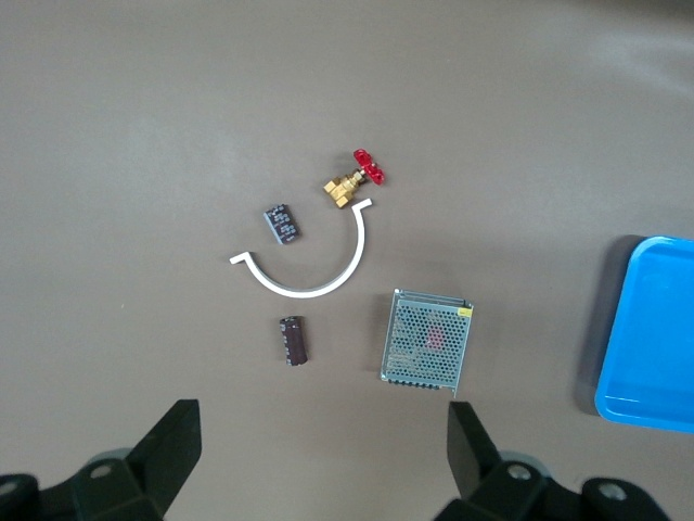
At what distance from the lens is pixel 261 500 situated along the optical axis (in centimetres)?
61.7

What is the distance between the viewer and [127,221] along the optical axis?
0.557 m

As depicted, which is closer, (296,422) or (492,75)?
(492,75)

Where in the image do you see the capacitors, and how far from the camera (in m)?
[291,340], 0.563 m

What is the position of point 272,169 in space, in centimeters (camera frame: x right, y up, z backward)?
(-10.2, 12.5, -55.3)

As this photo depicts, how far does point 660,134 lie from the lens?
0.560 meters

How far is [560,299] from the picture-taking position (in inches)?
23.10

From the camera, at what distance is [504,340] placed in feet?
1.944

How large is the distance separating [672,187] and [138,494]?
701 mm

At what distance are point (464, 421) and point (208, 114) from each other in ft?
1.719

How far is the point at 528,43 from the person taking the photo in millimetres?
540

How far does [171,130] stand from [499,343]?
1.734ft

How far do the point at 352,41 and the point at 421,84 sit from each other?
4.03 inches

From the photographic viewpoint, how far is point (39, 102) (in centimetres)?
53.3

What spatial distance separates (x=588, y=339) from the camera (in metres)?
0.596

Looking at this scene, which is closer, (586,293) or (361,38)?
(361,38)

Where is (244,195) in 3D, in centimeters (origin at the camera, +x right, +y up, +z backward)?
(-14.0, 9.2, -55.6)
